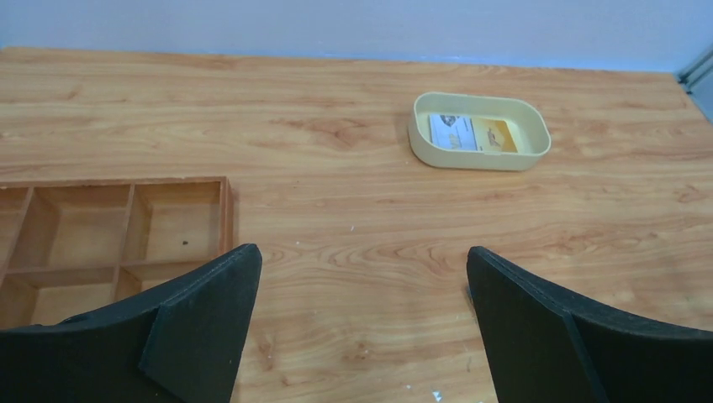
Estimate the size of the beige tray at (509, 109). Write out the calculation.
Actual span ≈ 19.7 cm
Opposite edges: (408, 127), (551, 138)
Span in the image = √((551 - 408)² + (138 - 127)²) = 143 px
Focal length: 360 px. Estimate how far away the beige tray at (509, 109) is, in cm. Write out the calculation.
Distance = focal length · actual span / span in the image = 360 · 19.7 / 143 = 49.6 cm
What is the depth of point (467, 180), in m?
0.48
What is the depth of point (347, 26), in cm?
52.5
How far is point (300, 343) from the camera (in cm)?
34.9
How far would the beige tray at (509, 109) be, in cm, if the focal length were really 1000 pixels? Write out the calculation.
Distance = focal length · actual span / span in the image = 1000 · 19.7 / 143 = 137.8 cm
